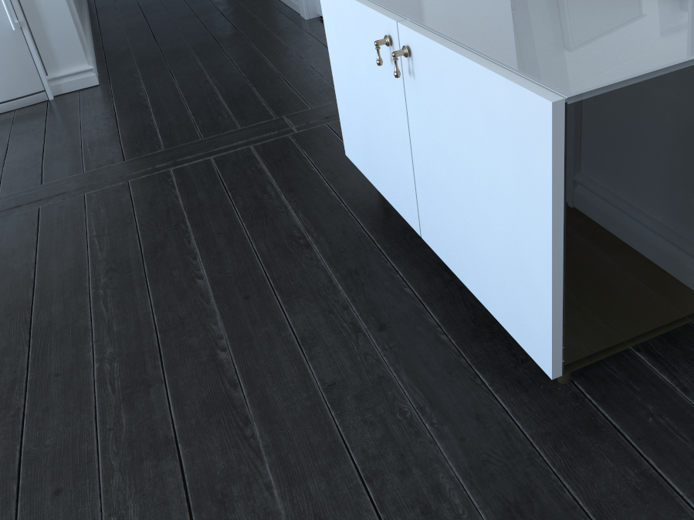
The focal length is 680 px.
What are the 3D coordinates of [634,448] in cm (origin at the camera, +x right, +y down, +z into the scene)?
(57, 37, 141)

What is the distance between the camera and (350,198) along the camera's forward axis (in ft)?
7.71

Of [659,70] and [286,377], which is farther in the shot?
[659,70]

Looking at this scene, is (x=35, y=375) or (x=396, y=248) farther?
(x=396, y=248)

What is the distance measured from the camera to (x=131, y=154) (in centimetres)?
293

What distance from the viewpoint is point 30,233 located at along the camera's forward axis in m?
2.48

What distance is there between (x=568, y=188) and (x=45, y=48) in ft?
22.7

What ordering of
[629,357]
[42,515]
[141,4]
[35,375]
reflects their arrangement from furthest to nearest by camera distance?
1. [141,4]
2. [35,375]
3. [629,357]
4. [42,515]

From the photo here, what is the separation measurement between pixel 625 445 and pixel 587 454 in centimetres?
8

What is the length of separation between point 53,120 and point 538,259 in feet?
9.58

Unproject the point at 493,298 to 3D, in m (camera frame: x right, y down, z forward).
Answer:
(0.33, 0.08, 1.55)

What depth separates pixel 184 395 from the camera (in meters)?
1.70

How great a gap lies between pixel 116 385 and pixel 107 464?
247mm

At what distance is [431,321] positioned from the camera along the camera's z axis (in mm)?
1786

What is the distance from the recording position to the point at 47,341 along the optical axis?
1.95 meters

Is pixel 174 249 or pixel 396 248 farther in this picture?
pixel 174 249

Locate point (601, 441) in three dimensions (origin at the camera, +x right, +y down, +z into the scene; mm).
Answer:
(513, 363, 1426)

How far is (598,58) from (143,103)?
19.4 feet

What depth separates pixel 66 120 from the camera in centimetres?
339

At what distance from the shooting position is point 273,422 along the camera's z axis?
160cm

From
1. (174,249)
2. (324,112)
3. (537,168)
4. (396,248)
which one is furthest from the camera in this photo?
(324,112)

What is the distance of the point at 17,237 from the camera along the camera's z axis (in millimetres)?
2472

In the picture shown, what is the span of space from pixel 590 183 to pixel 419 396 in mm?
7936
